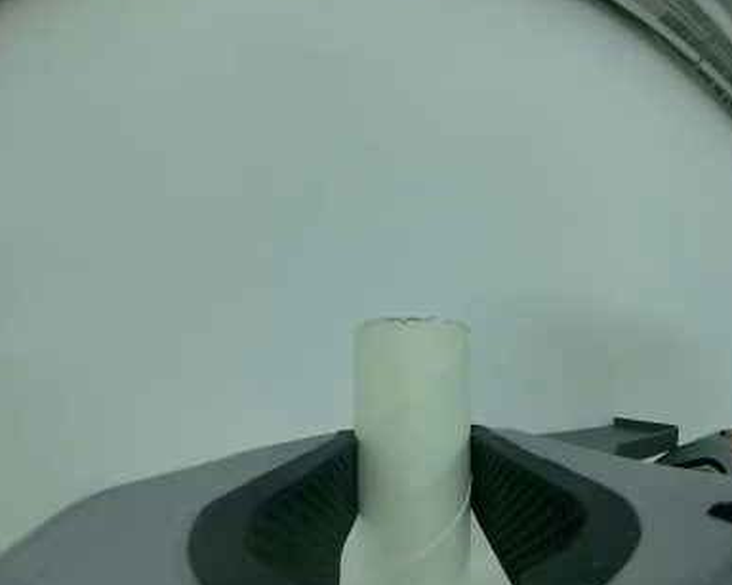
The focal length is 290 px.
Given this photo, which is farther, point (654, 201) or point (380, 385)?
point (654, 201)

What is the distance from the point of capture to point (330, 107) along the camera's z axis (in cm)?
31.4

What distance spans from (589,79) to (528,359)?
58.5cm

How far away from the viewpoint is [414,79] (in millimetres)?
336

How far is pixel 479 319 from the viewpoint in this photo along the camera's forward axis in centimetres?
27.1

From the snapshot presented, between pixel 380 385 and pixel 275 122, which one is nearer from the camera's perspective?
pixel 380 385

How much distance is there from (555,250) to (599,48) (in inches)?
25.20

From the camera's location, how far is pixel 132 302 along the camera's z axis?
0.825 feet

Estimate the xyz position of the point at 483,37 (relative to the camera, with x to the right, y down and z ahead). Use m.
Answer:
(0.198, -0.464, 0.385)

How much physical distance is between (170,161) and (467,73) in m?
0.42

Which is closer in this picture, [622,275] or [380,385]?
[380,385]

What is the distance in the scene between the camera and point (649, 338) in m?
0.28

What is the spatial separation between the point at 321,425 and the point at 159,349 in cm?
16.8

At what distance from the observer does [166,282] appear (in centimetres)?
25.9

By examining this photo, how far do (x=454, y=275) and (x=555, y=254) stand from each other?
0.445 feet

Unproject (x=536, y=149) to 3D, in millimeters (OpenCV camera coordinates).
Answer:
(226, -195, 322)

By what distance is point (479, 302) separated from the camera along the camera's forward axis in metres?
0.27

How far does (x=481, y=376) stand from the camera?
261 millimetres

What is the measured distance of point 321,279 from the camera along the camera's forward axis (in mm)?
269

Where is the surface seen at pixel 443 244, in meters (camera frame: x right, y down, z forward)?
(0.078, -0.049, 0.283)

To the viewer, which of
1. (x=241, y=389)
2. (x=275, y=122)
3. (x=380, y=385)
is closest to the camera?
(x=380, y=385)

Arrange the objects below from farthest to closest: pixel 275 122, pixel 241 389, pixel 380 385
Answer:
pixel 275 122
pixel 241 389
pixel 380 385

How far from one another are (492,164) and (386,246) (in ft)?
0.57
